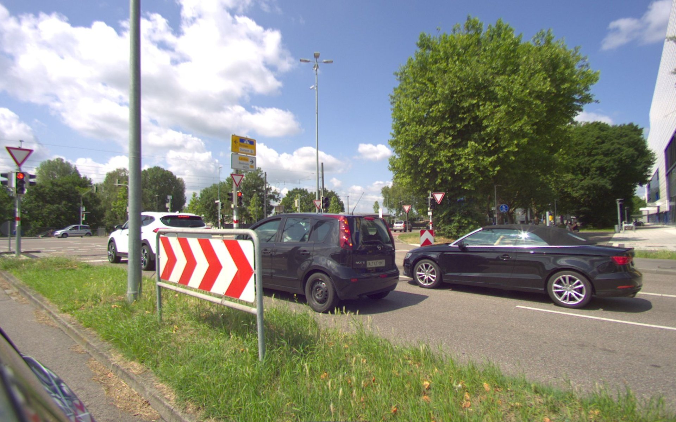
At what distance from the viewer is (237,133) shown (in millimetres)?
19728

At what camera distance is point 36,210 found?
65.7 metres

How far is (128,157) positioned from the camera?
5.47m

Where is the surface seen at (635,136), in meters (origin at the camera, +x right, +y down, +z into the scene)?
(46.62, -10.92, 54.14)

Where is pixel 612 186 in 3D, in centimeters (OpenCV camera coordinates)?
(4310, -342, 5412)

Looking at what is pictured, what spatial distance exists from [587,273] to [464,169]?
2200 cm

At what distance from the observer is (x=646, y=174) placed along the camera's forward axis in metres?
54.9

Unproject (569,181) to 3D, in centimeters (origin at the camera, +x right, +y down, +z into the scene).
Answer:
(3954, -455, 5856)

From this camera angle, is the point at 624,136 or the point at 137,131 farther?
the point at 624,136

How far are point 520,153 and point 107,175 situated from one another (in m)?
84.0

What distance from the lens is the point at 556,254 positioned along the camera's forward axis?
598 centimetres

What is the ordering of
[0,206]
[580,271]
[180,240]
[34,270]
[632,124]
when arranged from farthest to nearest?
1. [0,206]
2. [632,124]
3. [180,240]
4. [34,270]
5. [580,271]

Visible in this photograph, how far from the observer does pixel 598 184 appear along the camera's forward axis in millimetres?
54242

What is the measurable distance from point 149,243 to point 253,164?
11309 millimetres

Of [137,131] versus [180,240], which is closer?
[137,131]

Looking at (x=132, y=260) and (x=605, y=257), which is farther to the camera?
(x=132, y=260)

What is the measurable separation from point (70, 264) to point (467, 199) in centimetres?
2580

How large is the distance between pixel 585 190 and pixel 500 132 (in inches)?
1715

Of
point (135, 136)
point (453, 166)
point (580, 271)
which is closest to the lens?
point (135, 136)

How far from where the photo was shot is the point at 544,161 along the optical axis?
3275 centimetres

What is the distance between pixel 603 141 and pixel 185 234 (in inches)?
2741

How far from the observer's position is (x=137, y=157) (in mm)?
5516

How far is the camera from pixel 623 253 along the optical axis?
18.3 ft
